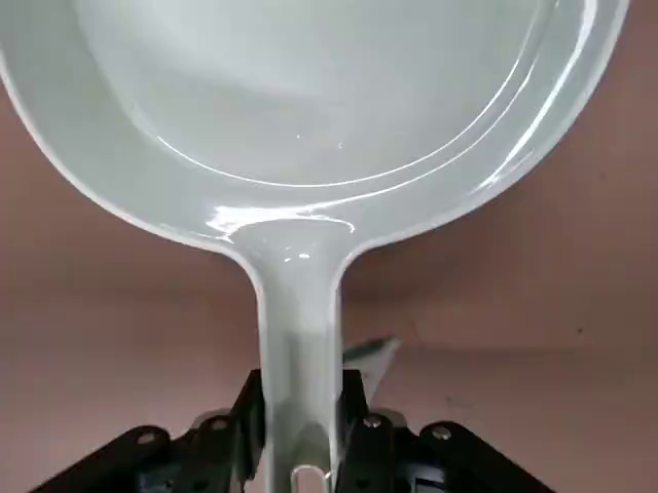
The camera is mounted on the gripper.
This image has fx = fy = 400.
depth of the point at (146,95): 17.7 cm
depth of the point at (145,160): 16.9 cm
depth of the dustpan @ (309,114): 17.9 cm
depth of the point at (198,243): 14.7 cm
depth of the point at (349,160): 17.9 cm
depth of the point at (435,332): 27.1 cm
